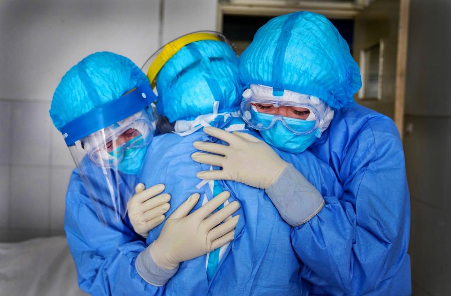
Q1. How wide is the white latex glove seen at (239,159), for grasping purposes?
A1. Maybe 4 inches.

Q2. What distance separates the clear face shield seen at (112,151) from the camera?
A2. The clear face shield seen at (112,151) sits about 48 inches away.

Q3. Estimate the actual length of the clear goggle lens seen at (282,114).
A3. It's 6 inches long.

